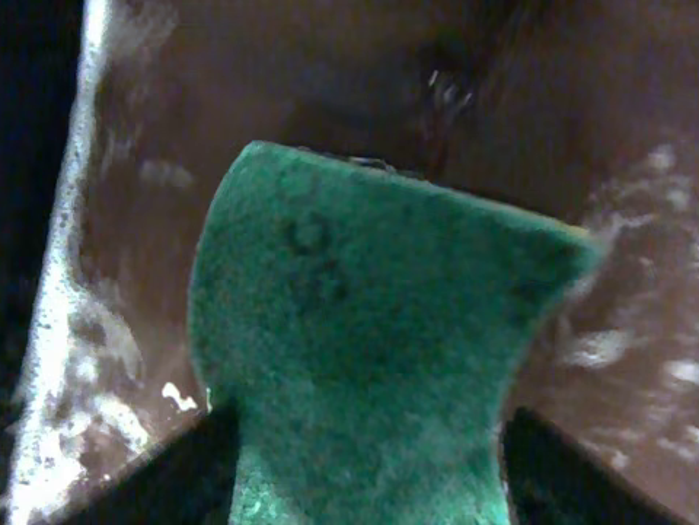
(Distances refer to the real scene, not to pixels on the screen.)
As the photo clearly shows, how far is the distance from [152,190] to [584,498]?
0.102 metres

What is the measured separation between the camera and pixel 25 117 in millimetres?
110

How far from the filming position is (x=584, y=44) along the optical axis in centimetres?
10.0

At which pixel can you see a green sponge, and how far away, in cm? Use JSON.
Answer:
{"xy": [369, 321], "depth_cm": 8.8}

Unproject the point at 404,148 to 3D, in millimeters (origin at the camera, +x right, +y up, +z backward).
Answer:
(12, 25, -105)

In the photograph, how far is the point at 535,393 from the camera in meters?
0.109

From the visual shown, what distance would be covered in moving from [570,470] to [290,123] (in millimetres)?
85

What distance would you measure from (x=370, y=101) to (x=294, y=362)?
5.8 cm

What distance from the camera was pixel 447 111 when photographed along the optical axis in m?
0.104

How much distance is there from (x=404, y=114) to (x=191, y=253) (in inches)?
2.26

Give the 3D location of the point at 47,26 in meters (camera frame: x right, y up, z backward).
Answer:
(-0.067, 0.052, -0.108)

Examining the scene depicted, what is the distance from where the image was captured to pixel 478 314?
0.089m

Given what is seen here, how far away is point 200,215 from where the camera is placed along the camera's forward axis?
10.9cm

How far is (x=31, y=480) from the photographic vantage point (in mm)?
119

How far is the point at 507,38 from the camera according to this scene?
0.332 ft
